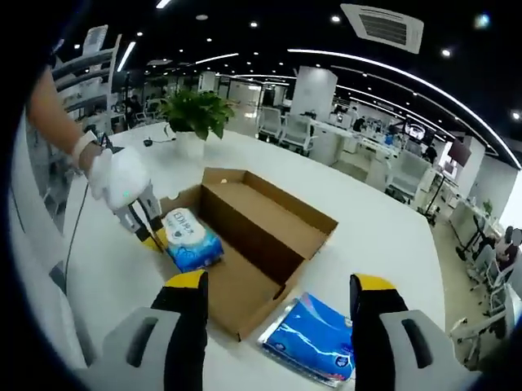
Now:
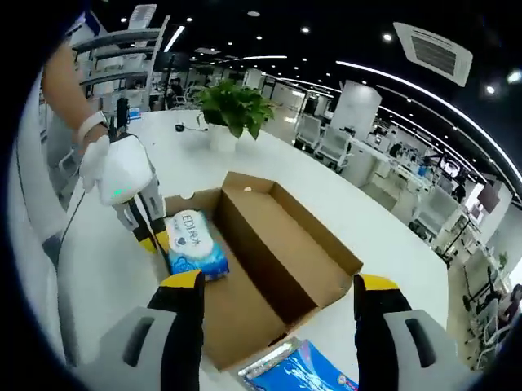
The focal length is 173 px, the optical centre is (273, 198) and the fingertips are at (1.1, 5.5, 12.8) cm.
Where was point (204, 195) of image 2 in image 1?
[187, 193]
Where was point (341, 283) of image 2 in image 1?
[321, 240]
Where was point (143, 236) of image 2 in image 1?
[145, 236]
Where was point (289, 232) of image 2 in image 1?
[269, 209]
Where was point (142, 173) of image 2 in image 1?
[142, 176]
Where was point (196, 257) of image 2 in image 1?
[193, 243]
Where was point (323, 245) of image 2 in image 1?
[300, 215]
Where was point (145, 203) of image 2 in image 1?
[143, 205]
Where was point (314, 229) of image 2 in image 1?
[289, 203]
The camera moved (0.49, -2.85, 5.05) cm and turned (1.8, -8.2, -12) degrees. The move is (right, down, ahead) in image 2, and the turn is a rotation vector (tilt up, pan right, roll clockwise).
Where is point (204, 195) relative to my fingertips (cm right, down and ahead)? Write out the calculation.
Match in image 1: (187, 193)
Lens distortion: too large to triangulate
Depth ≈ 32.9 cm
Right of the camera ≈ -13.9 cm
Down from the camera ≈ -0.5 cm
Offset = (right, down, depth) - fingertips = (-13.9, -0.5, 32.9) - (1.1, 5.5, 12.8) = (-15.0, -6.0, 20.1) cm
Is that point where the fingertips would close? no
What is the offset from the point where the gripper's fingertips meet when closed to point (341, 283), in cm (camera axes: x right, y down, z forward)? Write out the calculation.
Match in image 1: (321, 240)
Lens distortion: too large to triangulate
Depth ≈ 26.6 cm
Right of the camera ≈ 12.3 cm
Down from the camera ≈ 15.3 cm
Offset = (right, down, depth) - fingertips = (12.3, 15.3, 26.6) - (1.1, 5.5, 12.8) = (11.2, 9.8, 13.8) cm
Is that point where the fingertips would close? no
